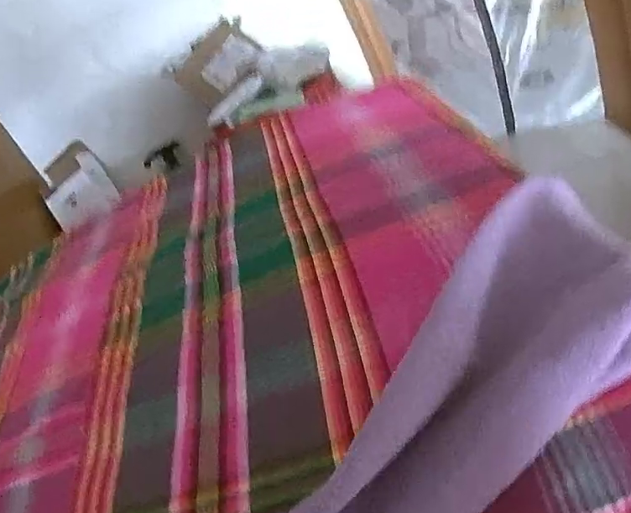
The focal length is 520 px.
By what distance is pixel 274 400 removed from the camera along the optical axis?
0.224 m

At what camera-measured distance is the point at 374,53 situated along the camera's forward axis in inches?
51.92

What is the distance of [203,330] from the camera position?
29.0 centimetres

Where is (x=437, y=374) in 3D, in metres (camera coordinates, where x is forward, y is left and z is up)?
(0.173, -0.043, -0.040)

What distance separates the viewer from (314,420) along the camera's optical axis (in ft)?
0.675

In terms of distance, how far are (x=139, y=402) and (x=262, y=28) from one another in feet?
3.948

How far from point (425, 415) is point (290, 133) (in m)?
0.374

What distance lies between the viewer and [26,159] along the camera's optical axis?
132.4 centimetres

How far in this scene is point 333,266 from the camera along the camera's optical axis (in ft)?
0.945

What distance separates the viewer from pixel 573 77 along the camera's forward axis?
165.7 cm

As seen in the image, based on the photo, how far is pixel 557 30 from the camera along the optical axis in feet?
5.131

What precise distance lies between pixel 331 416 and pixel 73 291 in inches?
12.37

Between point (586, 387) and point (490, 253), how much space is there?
0.076m

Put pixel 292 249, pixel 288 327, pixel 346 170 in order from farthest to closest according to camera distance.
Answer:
1. pixel 346 170
2. pixel 292 249
3. pixel 288 327

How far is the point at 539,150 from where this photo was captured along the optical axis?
1.651 meters

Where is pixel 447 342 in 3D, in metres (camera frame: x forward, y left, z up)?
(0.183, -0.048, -0.030)

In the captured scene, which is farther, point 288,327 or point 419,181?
point 419,181

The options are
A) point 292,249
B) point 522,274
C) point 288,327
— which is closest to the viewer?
point 522,274

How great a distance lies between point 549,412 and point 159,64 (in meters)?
1.345

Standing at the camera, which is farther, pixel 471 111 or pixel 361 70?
pixel 471 111

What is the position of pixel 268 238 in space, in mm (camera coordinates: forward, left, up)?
(344, 31, 13)

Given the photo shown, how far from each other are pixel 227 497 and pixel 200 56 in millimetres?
1174
